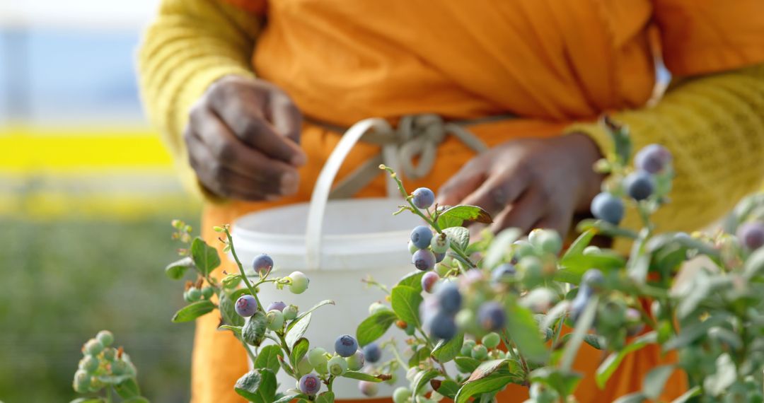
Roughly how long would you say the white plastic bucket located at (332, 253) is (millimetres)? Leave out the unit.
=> 219
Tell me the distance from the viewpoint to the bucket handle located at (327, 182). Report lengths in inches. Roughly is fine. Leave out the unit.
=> 45
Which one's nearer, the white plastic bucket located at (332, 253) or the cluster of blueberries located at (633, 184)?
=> cluster of blueberries
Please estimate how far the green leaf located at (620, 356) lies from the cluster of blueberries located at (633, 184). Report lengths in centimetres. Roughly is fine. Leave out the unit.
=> 9
